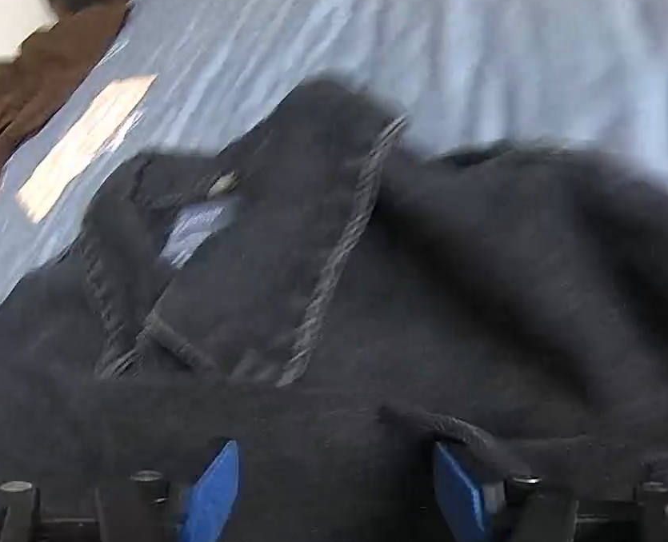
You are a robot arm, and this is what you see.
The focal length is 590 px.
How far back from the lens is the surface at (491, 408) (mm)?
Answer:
141 mm.
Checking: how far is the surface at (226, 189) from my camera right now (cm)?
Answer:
It's 29.1 cm away.
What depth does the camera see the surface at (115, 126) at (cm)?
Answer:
That's 53.9 cm.
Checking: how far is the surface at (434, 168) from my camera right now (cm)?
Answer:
Looks like 19.4 cm.
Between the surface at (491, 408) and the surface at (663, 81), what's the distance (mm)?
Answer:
Around 140 mm, point to point.
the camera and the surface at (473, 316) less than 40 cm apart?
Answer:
Yes
